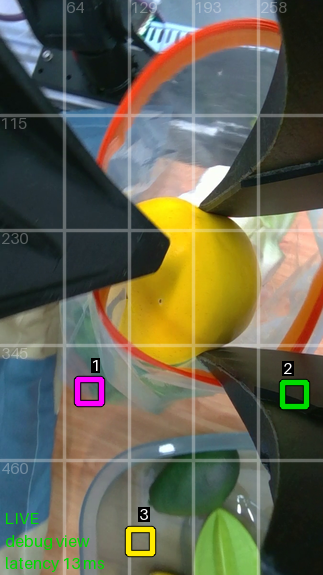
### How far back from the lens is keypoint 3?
13.5 inches

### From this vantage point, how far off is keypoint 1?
13.9 inches

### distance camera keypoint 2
3.0 inches

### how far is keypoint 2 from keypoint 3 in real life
14.6 inches

